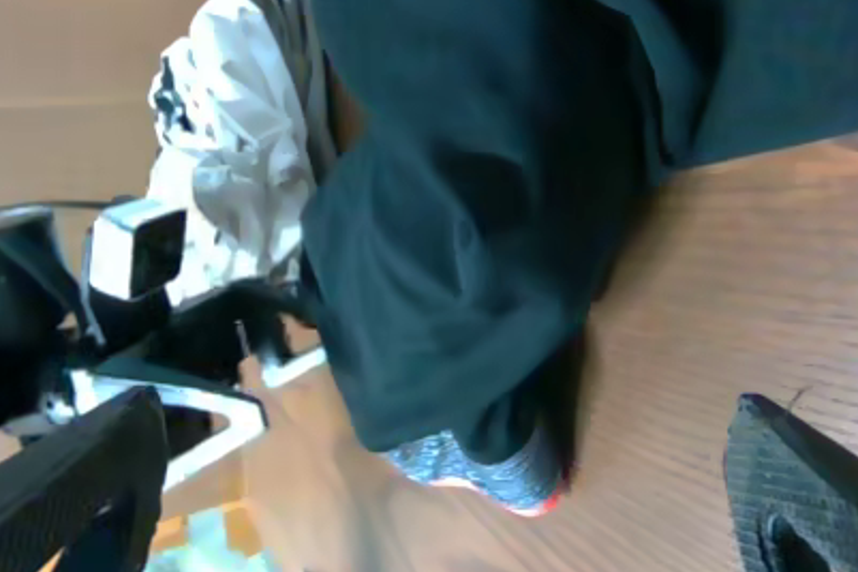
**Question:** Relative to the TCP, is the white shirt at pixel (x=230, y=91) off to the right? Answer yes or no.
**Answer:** No.

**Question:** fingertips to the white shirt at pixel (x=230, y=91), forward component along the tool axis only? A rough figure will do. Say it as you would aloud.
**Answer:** Sixteen inches.

